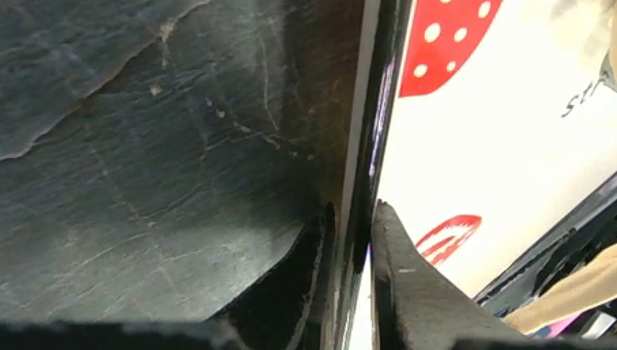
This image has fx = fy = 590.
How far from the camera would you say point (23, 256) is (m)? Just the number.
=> 0.095
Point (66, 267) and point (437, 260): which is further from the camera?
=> point (437, 260)
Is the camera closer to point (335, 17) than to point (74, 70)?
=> Nope
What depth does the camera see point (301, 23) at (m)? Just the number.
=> 0.096
